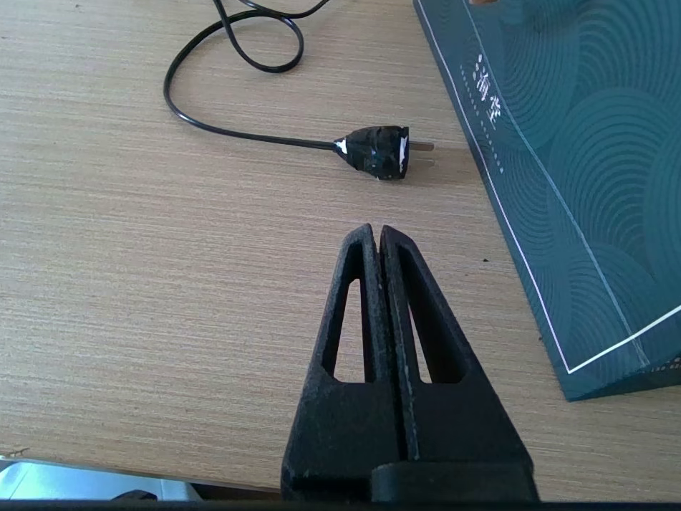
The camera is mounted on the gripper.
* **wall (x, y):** Not found.
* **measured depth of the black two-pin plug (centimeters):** 26
